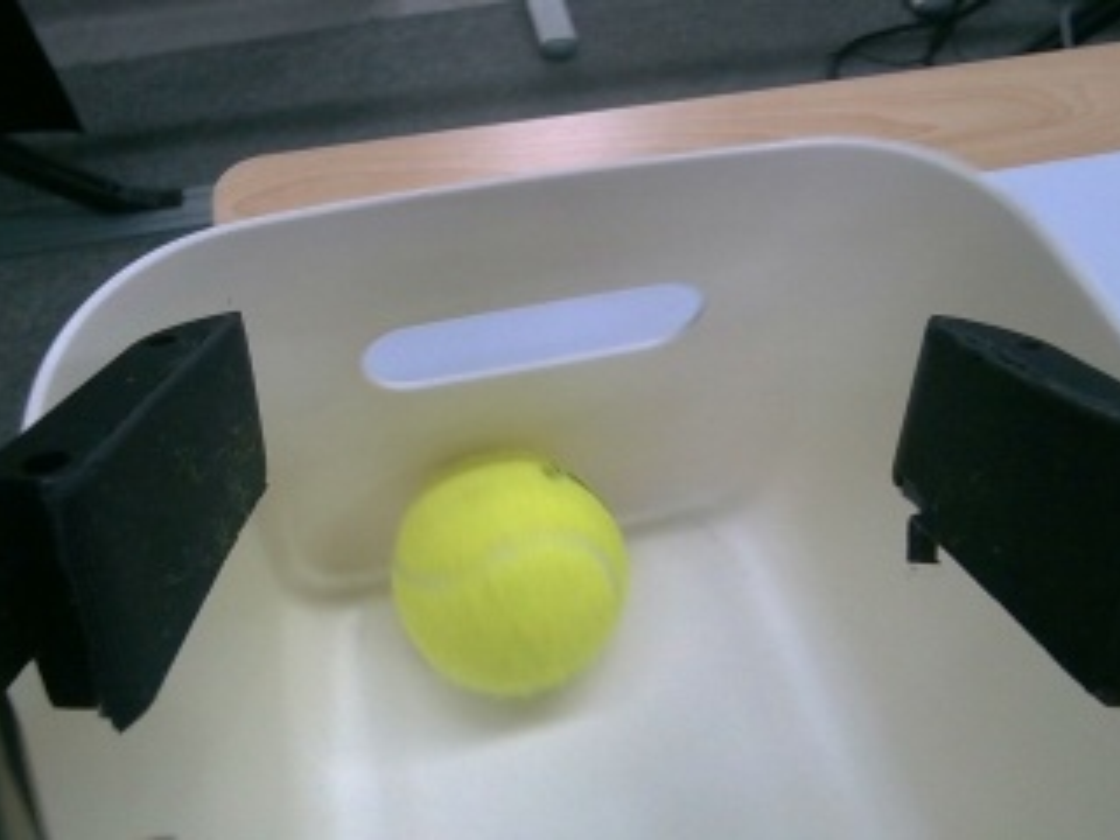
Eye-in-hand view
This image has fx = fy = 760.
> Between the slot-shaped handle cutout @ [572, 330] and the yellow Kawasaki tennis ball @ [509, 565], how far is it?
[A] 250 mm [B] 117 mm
B
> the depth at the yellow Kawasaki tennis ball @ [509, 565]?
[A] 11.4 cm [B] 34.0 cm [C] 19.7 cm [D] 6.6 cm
C
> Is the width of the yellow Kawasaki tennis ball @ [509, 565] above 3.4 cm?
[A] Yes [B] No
A
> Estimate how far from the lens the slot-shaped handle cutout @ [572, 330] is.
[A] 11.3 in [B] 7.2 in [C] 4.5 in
A
